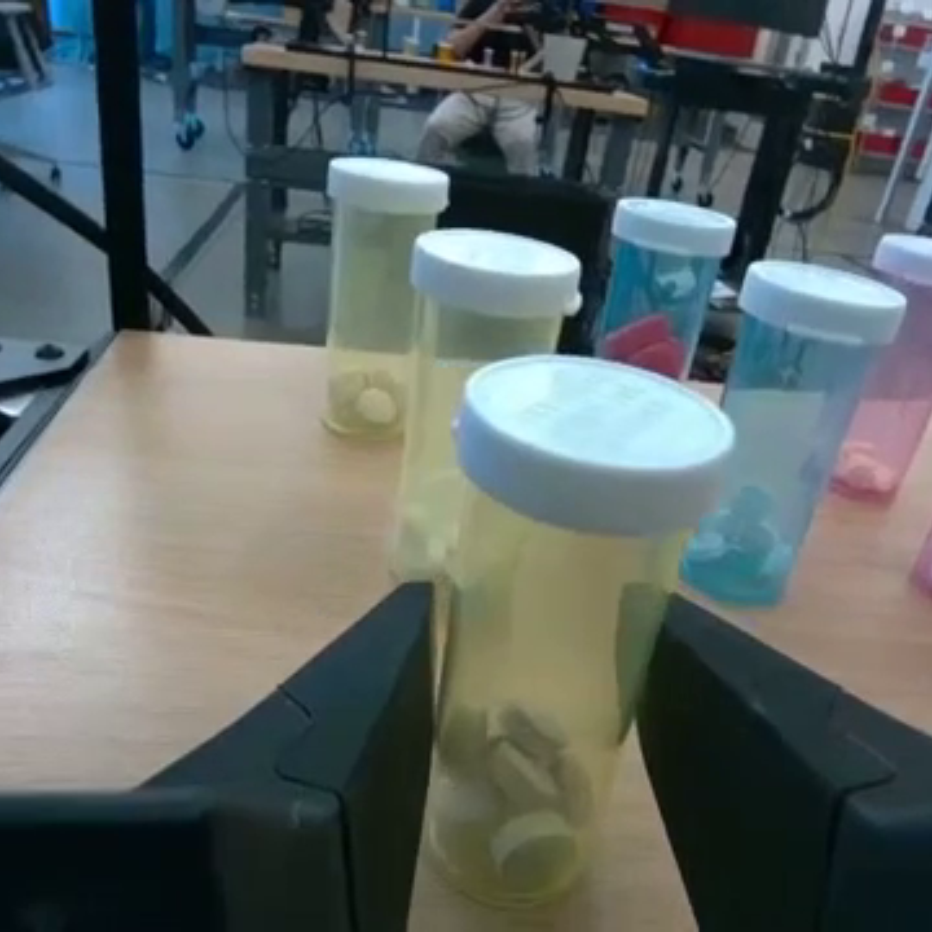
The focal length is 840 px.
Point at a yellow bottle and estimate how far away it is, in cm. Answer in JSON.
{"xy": [557, 645], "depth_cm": 8.9}
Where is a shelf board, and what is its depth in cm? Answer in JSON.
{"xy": [89, 596], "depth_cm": 14.4}
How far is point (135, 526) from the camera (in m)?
0.16
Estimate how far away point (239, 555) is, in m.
0.16
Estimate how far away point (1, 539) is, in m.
0.15
